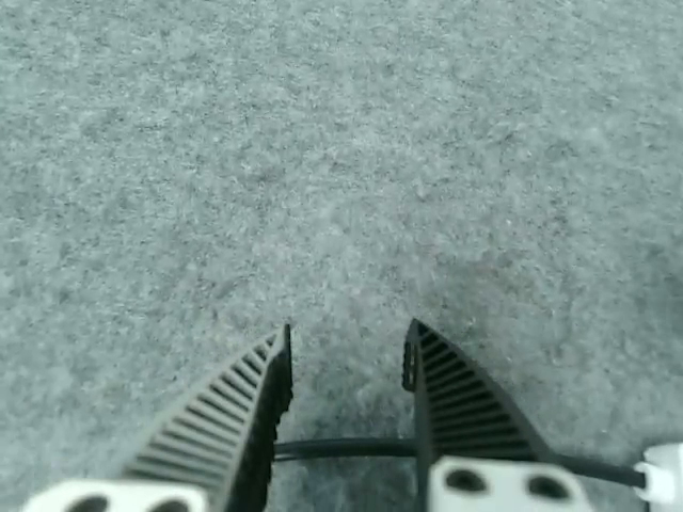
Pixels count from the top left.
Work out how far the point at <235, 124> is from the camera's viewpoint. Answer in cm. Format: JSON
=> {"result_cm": 21.8}
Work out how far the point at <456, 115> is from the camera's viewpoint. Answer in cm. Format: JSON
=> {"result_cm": 24.0}
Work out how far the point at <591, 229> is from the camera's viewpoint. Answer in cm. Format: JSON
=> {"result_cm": 22.1}
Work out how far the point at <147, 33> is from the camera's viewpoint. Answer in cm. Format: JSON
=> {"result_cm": 23.7}
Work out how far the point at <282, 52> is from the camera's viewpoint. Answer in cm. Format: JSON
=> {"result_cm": 24.3}
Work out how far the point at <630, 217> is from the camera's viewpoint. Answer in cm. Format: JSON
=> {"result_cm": 22.7}
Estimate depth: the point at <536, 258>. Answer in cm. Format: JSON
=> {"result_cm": 20.9}
